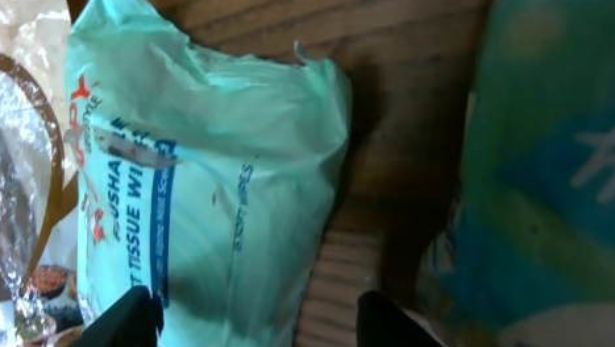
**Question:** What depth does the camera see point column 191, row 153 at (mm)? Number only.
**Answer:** 81

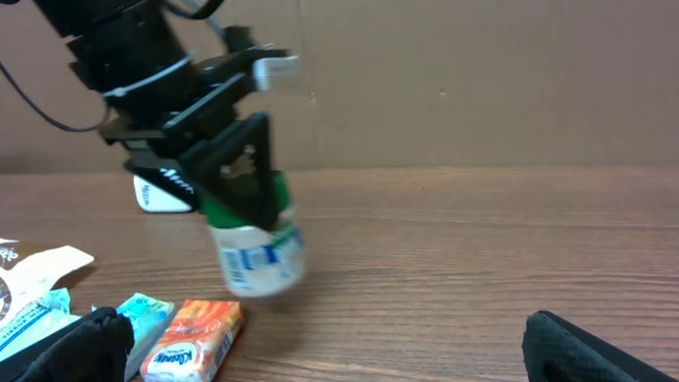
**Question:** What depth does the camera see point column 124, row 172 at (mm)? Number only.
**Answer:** 727

